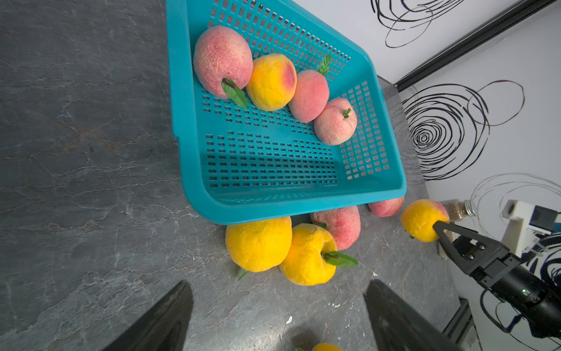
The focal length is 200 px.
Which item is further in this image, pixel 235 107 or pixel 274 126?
pixel 274 126

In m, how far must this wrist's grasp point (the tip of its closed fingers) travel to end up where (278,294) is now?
0.20

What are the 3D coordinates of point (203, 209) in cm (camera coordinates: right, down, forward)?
(-5.2, 2.1, 13.6)

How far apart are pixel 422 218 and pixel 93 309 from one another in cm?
47.1

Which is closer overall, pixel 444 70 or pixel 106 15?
pixel 106 15

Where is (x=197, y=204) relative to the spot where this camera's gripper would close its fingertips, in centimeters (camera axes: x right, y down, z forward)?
(-5.6, -3.3, 4.0)

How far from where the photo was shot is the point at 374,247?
0.42 metres

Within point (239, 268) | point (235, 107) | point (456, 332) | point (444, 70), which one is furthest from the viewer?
point (444, 70)

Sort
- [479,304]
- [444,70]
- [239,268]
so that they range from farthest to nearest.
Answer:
[444,70] > [479,304] > [239,268]

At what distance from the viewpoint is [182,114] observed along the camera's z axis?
0.469 feet

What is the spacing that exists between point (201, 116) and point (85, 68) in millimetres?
117

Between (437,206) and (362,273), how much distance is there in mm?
182

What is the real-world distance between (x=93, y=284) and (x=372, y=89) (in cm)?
46.2

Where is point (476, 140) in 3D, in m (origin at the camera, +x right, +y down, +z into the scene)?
(0.624, -0.111, 0.619)

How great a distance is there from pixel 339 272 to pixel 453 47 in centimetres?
78.4

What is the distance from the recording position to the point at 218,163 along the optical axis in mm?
258

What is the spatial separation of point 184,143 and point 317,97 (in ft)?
0.77

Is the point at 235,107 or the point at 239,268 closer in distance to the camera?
the point at 239,268

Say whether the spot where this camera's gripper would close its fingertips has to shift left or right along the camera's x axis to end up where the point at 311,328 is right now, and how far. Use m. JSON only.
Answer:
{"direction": "right", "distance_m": 0.047}

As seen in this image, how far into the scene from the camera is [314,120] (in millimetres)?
362

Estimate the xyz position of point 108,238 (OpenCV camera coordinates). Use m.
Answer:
(-0.158, 0.053, 0.182)

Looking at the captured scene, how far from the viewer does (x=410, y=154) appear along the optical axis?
0.66m

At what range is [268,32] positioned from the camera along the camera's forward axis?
0.903ft

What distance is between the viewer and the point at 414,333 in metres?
0.06

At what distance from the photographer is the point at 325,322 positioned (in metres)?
0.30

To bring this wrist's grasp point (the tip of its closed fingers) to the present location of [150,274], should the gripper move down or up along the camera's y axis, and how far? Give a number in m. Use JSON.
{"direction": "down", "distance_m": 0.039}

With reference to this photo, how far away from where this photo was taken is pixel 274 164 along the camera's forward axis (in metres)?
0.31
